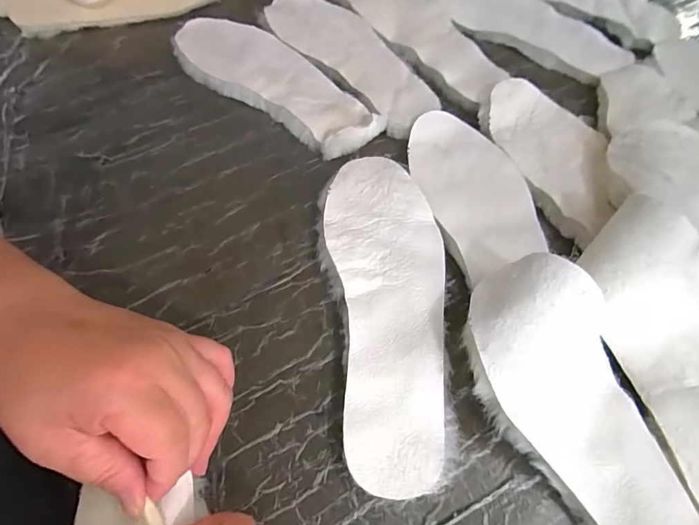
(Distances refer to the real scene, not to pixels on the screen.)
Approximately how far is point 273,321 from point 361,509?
0.143 m

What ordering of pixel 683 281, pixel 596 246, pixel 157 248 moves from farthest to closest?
pixel 157 248 → pixel 596 246 → pixel 683 281

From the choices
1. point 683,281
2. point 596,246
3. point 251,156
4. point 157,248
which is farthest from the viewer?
point 251,156

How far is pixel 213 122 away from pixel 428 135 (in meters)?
0.227

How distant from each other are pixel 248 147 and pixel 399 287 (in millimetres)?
223

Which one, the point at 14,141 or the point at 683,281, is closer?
the point at 683,281

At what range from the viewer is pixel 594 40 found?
48.8 cm

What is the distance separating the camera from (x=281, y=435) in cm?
29.2

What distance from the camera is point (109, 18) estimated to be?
20.81 inches

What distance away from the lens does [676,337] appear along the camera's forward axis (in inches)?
11.56

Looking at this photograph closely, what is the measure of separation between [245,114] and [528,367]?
1.227ft

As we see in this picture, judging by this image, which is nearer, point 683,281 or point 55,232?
point 683,281

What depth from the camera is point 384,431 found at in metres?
0.278

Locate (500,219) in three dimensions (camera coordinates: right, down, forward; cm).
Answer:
(12.7, -3.6, 35.8)

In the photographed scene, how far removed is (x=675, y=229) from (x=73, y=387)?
36.1 centimetres

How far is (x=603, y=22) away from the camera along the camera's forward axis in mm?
498

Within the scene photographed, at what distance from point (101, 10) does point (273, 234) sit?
1.307ft

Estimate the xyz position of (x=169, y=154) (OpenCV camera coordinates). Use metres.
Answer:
(-0.180, -0.108, 0.427)

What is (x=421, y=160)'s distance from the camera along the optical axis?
1.317ft

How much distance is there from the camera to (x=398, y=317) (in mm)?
315

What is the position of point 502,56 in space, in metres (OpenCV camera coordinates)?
(0.181, -0.243, 0.499)

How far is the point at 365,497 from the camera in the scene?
0.271 m

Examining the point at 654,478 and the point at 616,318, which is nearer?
the point at 654,478
